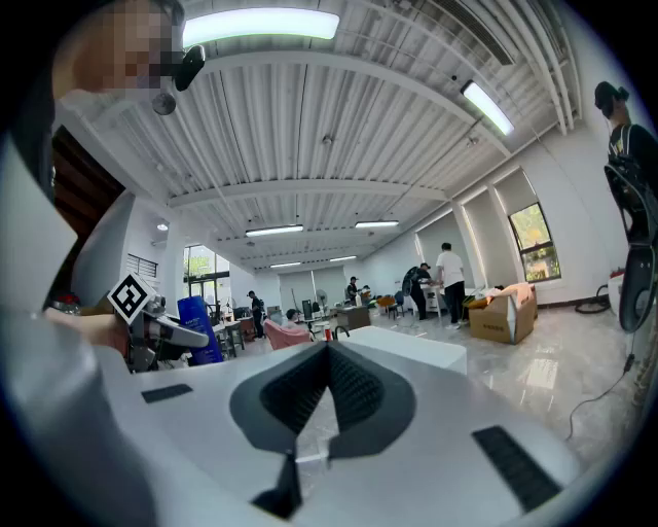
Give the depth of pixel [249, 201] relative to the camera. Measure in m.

The camera is separated from pixel [249, 201] by 2.44 m.

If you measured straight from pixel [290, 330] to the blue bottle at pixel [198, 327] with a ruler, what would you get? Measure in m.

From pixel [290, 330] to the blue bottle at pixel [198, 327] it is 2.41 m.

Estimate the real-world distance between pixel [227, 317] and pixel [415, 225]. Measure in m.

The direct distance between pixel [227, 317] and pixel [415, 225] works out to 7.40 m.

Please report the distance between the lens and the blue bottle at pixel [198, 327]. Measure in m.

The camera depth at the blue bottle at pixel [198, 327] is 0.21 m.

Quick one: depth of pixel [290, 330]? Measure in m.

By my estimate, pixel [290, 330] is 2.37 m from the camera.

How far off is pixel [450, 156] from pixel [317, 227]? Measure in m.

In the real scene, pixel [317, 227] and pixel [450, 156] are separated by 3.38 m, point to point.

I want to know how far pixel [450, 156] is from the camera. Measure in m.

Pixel [450, 156] is at a depth of 2.00 m.

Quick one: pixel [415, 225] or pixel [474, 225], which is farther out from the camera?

Between pixel [415, 225] and pixel [474, 225], the one that lies farther from the camera is pixel [415, 225].

